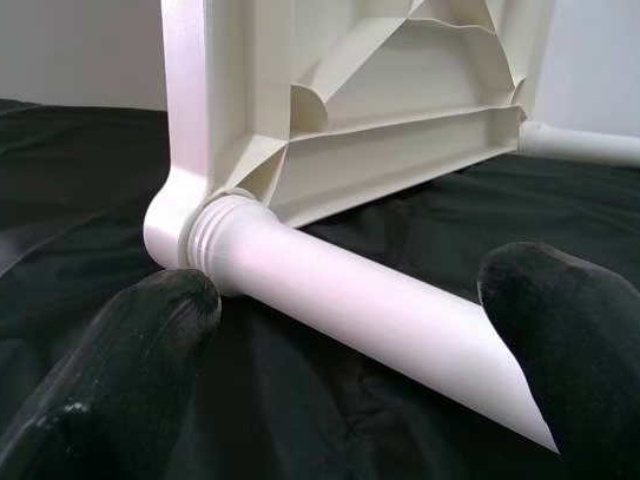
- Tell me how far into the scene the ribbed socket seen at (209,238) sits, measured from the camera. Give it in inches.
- 9 inches.
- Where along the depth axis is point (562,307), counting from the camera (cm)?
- 7 centimeters.
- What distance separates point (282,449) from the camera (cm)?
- 15 centimeters.
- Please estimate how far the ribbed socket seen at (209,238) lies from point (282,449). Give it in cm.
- 10 centimeters.
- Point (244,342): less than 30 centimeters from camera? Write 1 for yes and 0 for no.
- 1
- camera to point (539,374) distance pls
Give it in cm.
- 8 centimeters.
